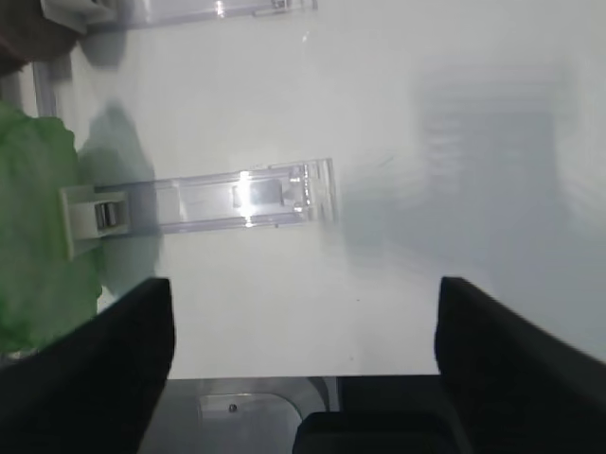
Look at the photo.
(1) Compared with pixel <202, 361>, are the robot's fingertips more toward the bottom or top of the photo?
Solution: top
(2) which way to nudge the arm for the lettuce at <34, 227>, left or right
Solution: left
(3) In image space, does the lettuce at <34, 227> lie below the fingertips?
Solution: no
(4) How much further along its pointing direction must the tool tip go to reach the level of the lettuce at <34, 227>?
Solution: 98 millimetres
